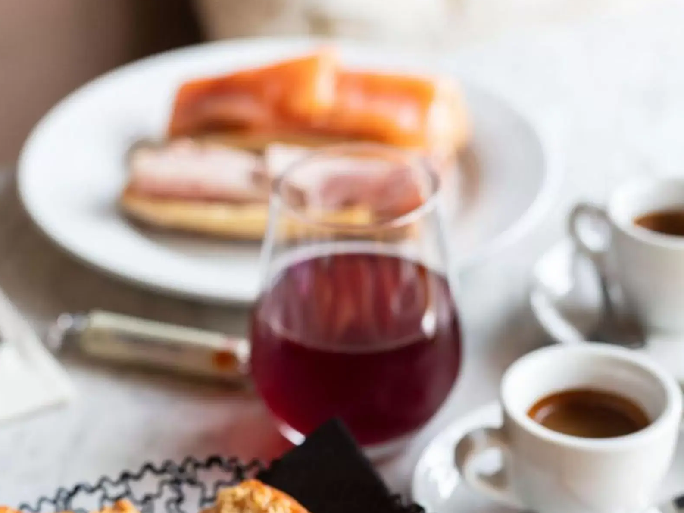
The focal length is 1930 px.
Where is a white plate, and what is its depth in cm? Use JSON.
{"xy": [211, 264], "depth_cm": 88.5}
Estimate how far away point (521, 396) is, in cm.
71.3
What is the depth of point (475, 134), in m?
0.97
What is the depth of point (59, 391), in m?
0.81
